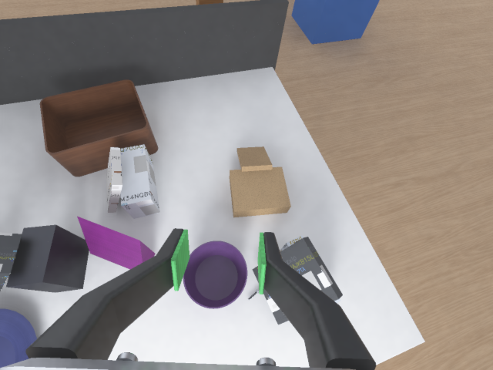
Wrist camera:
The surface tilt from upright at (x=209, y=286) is 90 deg.
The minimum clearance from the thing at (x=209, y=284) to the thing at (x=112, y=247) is 8 cm.
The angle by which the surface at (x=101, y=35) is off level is 90 deg.
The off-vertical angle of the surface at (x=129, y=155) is 90 deg.
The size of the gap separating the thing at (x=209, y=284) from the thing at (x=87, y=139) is 28 cm.
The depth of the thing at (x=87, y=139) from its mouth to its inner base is 9 cm.
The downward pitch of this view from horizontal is 61 deg.
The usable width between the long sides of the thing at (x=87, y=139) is 16 cm.
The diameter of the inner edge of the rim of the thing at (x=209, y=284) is 11 cm.
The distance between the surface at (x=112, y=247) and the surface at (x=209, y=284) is 19 cm.
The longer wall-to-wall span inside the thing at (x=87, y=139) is 19 cm.
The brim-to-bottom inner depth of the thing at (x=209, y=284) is 6 cm.
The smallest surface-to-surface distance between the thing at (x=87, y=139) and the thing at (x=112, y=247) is 16 cm.
